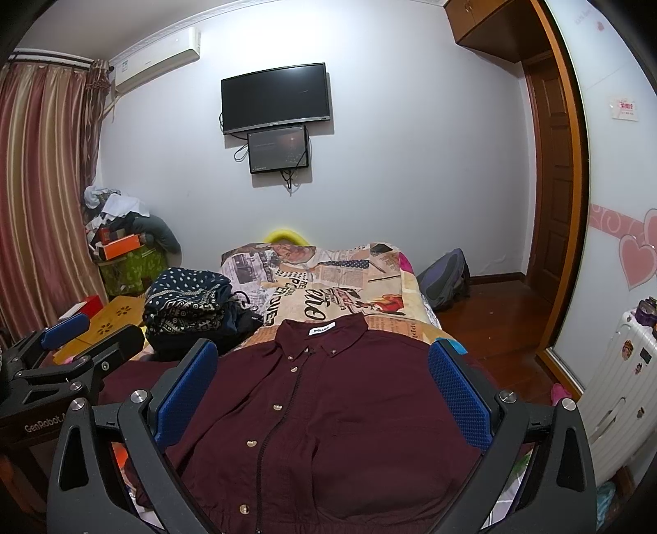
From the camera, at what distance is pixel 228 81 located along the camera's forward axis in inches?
50.60

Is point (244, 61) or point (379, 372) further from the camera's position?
point (244, 61)

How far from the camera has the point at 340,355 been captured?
44.4 cm

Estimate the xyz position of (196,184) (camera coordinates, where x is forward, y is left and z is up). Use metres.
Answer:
(1.617, 0.909, 0.647)

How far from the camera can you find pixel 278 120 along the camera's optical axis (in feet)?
4.61

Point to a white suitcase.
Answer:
(616, 382)

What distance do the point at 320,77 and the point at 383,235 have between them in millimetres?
1196

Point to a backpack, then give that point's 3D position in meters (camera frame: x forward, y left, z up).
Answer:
[443, 279], at (1.533, -0.809, -0.046)

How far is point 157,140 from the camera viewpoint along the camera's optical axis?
4.828 feet

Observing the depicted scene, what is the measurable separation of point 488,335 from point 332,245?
121.0 centimetres

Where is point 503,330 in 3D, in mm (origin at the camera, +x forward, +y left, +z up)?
(1252, -1141, -362)

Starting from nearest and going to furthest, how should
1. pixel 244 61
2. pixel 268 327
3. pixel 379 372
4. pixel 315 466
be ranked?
1. pixel 315 466
2. pixel 379 372
3. pixel 268 327
4. pixel 244 61

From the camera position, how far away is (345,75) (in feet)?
4.37

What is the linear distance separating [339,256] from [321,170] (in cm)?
84.1

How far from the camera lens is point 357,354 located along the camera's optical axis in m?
0.44

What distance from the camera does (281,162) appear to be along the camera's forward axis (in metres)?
1.51

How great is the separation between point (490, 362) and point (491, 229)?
118.1 centimetres

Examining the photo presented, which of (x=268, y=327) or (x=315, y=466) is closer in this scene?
(x=315, y=466)

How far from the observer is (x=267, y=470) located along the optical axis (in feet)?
0.69
